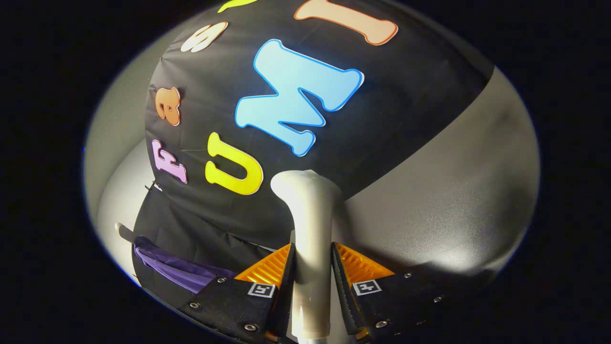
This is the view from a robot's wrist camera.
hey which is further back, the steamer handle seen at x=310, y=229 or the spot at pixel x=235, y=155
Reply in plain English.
The spot at pixel x=235, y=155 is the farther one.
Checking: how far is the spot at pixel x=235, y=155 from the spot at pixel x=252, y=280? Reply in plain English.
Somewhere around 0.559 m.
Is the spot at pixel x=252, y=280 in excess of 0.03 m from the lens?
yes
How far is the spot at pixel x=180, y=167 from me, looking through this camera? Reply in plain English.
0.632 m or so.
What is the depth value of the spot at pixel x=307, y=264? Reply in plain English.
Around 0.114 m.
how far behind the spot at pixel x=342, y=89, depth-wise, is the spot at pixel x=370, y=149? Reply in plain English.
The gap is 0.120 m.
